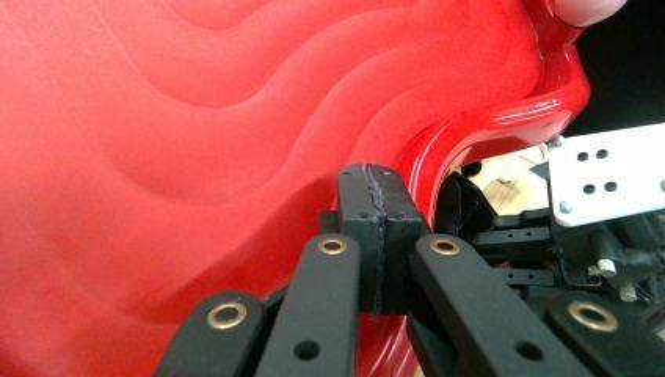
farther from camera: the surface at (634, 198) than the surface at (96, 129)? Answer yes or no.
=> yes
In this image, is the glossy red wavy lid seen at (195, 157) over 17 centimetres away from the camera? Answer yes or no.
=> no
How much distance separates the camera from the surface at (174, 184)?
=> 12.2 centimetres
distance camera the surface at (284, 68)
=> 14.3 centimetres
